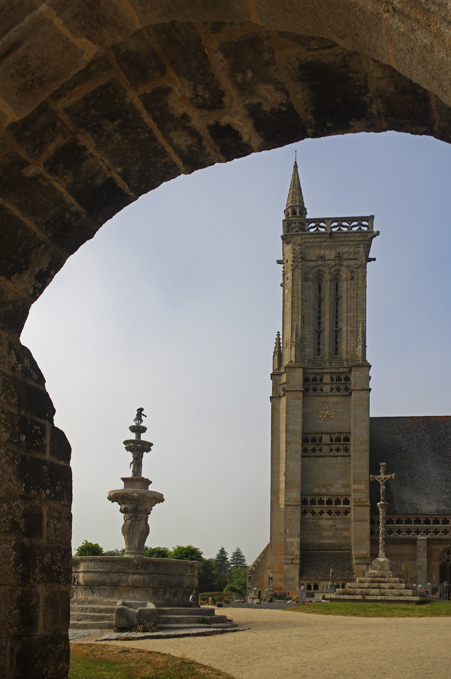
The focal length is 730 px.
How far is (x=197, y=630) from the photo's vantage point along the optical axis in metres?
15.6

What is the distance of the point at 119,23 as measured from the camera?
3.18 metres

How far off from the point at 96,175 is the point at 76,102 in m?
0.50

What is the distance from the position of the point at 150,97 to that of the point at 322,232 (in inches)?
1905

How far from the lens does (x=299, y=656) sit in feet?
38.4

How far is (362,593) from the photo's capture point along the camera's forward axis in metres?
29.8

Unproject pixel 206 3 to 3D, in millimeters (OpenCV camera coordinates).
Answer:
(-78, -1404, 3035)

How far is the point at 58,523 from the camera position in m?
4.79

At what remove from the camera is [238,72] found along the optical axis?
12.2 ft

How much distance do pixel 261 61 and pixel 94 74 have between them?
34.2 inches

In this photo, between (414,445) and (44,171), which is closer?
(44,171)

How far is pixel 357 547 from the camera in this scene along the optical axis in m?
43.9

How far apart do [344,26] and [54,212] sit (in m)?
2.21

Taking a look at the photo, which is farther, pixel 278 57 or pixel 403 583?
pixel 403 583

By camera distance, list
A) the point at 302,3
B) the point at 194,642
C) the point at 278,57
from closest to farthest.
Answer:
the point at 302,3
the point at 278,57
the point at 194,642

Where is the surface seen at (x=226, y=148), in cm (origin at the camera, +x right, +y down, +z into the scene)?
(0, -111, 421)

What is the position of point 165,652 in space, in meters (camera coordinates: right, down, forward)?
(-1.00, 5.16, 11.98)

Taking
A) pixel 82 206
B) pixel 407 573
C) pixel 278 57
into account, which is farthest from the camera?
pixel 407 573

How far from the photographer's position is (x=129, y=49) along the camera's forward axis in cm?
365

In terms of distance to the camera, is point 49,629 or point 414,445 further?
point 414,445

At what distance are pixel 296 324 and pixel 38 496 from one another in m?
45.2

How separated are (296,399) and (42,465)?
43257 mm

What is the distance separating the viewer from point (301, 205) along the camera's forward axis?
53844mm
